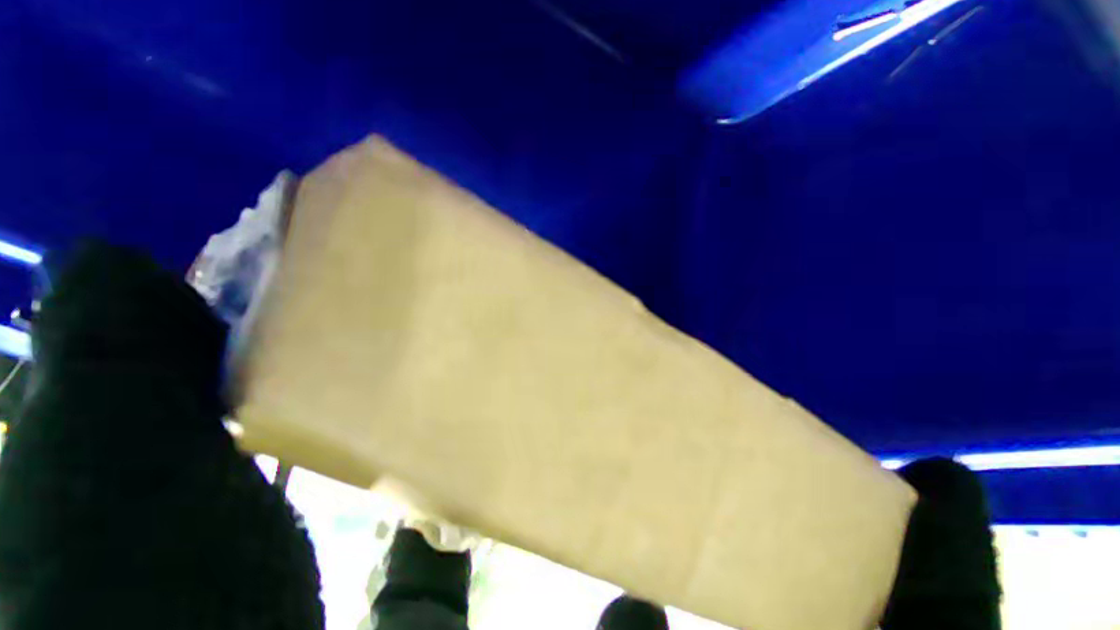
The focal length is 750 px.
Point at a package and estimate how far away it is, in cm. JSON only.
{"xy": [452, 365], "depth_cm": 7.6}
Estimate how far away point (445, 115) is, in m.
0.209
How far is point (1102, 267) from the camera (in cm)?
15.2
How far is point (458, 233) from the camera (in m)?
0.075
